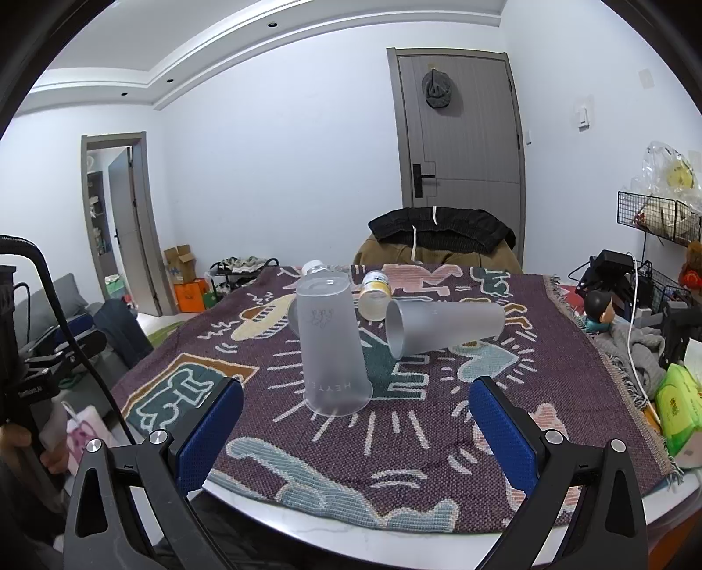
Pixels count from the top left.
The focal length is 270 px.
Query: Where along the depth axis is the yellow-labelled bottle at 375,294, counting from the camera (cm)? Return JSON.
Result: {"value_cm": 48.2}
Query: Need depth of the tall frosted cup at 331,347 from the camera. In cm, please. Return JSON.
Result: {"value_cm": 27.0}
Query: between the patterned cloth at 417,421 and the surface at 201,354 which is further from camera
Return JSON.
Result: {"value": "surface at 201,354"}
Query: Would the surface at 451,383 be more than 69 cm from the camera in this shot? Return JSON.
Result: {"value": false}
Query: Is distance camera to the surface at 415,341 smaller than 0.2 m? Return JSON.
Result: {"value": false}
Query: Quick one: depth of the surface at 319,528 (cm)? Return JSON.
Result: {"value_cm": 17.0}
